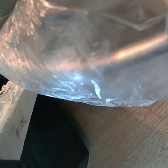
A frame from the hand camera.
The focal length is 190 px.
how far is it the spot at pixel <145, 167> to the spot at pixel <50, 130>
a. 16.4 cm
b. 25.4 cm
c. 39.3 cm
b. 25.4 cm
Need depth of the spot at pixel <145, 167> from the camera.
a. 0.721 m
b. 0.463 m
b. 0.463 m
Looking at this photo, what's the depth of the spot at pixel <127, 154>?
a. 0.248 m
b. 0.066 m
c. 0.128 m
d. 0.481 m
d. 0.481 m
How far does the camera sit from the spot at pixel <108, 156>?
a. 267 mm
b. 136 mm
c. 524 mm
c. 524 mm
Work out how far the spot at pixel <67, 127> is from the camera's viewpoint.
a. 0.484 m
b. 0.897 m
a. 0.484 m
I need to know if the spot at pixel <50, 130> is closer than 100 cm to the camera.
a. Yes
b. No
a. Yes
